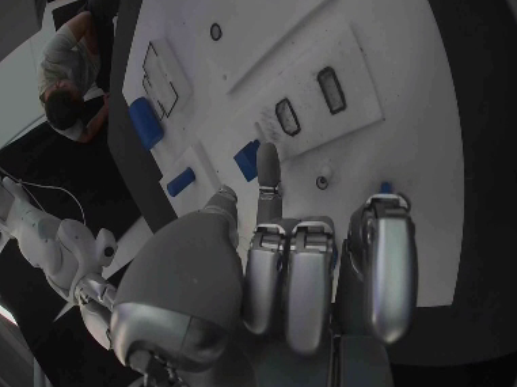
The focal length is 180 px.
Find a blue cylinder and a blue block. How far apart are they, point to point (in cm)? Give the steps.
Blue cylinder: pixel (148, 128), depth ≈ 23.6 cm
Blue block: pixel (246, 159), depth ≈ 14.0 cm
Offset across the image ≈ 14.6 cm
Depth offset = 23.6 - 14.0 = 9.6 cm
Straight-line distance = sqrt(offset across the image^2 + depth offset^2) = sqrt(14.6^2 + 9.6^2) = 17.5 cm
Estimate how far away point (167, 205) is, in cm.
39.2
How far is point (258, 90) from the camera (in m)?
0.138
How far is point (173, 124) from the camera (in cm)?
23.3
